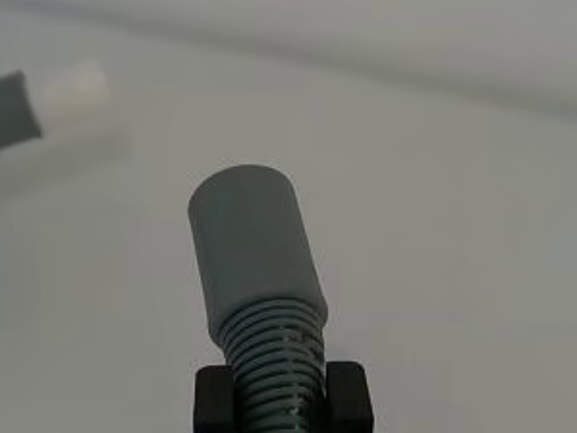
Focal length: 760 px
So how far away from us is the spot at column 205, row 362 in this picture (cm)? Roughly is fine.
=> Roughly 26 cm
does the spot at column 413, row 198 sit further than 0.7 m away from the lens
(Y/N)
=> N
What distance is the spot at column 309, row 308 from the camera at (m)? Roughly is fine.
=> Roughly 0.18 m
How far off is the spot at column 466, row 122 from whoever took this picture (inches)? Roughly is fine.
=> Roughly 13 in
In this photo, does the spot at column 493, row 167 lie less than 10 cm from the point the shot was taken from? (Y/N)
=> N
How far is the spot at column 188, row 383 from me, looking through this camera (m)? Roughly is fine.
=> Roughly 0.25 m
